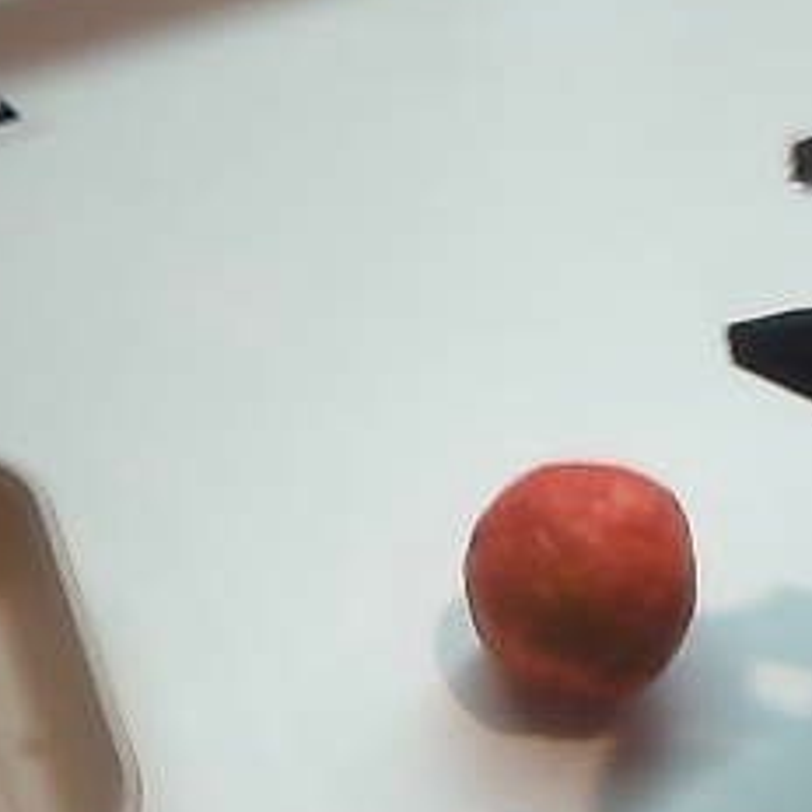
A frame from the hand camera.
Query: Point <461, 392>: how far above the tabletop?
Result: Its height is 0.0 cm.
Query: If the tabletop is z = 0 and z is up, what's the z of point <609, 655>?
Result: Its height is 4.1 cm.
